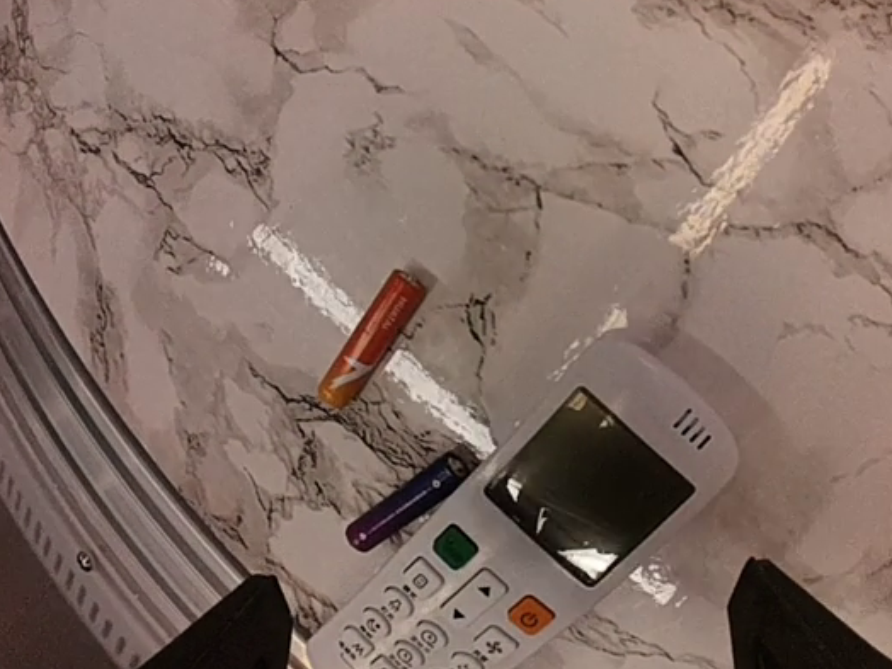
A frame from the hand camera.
[request] In a Cartesian frame with y pointing up over the image, would subtracting the y of the orange-copper battery at (x=394, y=307) from the y of the white remote control give a negative or positive number?
[reply] negative
[request] For someone facing the lens head-on, which arm, left or right, could reach the white remote control without crossing their body?
[reply] left
[request] If a wiper moved leftward across the whole photo, which would it pass later, the white remote control or the orange-copper battery at (x=394, y=307)?
[reply] the orange-copper battery
[request] A graduated filter darkens the photo progressively toward its top edge. Which of the white remote control or the orange-copper battery at (x=394, y=307) gets darkened more?
[reply] the orange-copper battery
